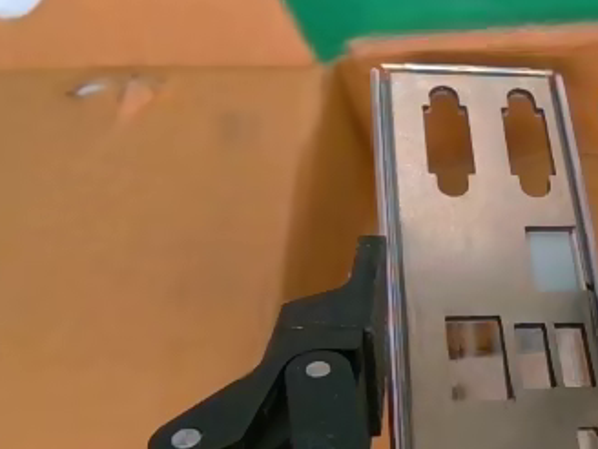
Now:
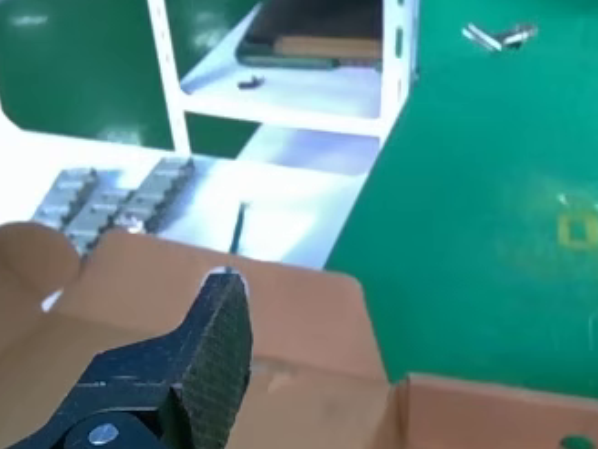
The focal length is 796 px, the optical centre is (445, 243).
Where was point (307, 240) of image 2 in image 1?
out of view
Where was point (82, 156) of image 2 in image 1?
out of view
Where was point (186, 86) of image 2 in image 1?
out of view
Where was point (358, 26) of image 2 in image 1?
out of view
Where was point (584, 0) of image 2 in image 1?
out of view
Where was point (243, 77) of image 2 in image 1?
out of view
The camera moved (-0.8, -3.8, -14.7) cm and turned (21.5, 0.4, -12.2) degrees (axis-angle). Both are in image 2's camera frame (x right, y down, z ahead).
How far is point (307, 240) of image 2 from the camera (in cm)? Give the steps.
Match in image 1: out of view, so can't triangulate
Estimated depth ≈ 73.4 cm
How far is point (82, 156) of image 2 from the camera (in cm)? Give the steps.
Match in image 1: out of view, so can't triangulate
Estimated depth ≈ 82.2 cm
